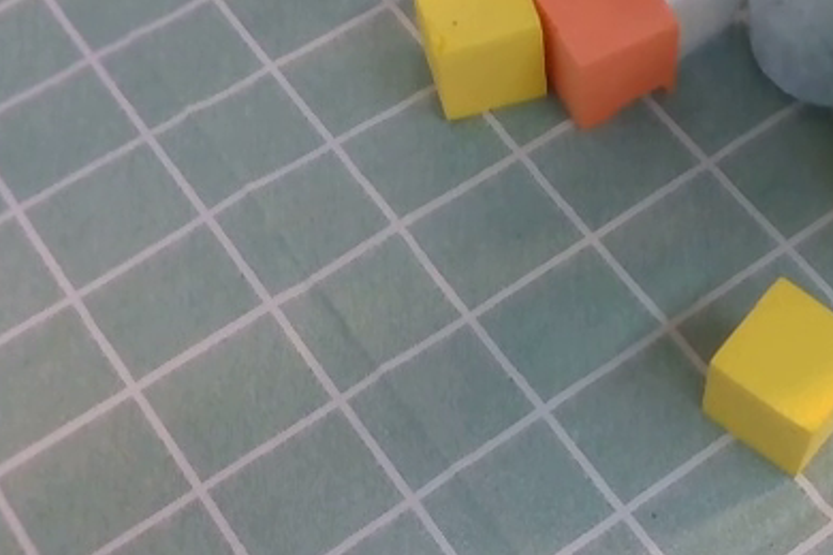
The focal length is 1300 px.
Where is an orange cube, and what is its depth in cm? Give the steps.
Location: (609, 22)
Opposite edges: (548, 64), (667, 6)
Apparent size = √((667 − 548)² + (64 − 6)²) = 132 px
Physical size ≈ 4.2 cm
Distance from the camera = focal length × physical size ÷ apparent size = 1300 × 4.2 ÷ 132 = 41.4 cm
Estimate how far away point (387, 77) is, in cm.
44.8
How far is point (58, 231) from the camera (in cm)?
42.2
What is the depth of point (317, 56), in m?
0.452
